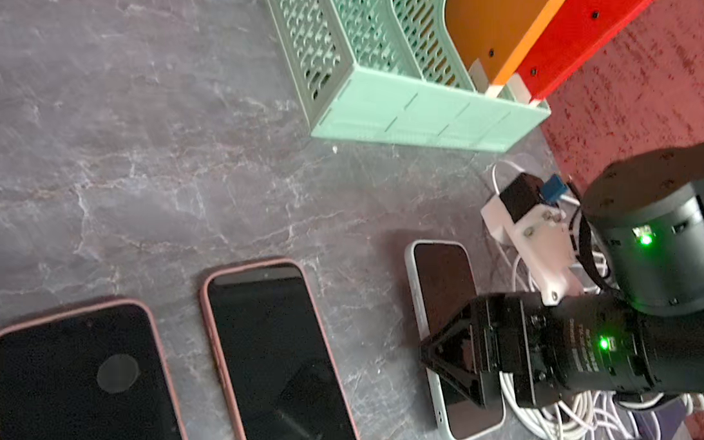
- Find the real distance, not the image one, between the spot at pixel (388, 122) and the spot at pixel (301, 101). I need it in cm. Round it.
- about 9 cm
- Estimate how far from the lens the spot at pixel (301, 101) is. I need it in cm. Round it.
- about 44 cm
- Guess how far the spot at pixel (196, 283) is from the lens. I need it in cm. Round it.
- about 31 cm
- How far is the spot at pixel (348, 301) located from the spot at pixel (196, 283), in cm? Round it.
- about 12 cm
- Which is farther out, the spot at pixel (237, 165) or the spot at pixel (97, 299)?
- the spot at pixel (237, 165)
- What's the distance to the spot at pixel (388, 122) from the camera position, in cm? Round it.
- about 45 cm
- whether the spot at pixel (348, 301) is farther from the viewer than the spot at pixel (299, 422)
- yes
